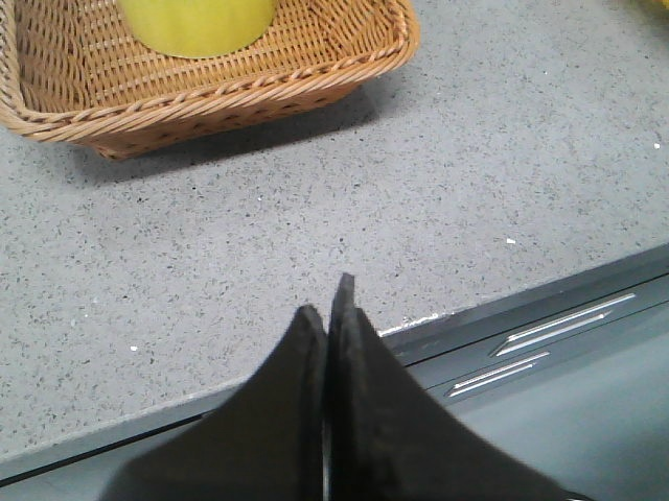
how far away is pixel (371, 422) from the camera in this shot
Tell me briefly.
Its depth is about 6.9 cm.
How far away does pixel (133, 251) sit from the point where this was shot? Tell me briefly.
Somewhere near 30.2 cm.
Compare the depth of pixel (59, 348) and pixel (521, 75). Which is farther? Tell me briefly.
Pixel (521, 75).
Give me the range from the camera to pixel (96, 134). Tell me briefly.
26.5 cm or so.
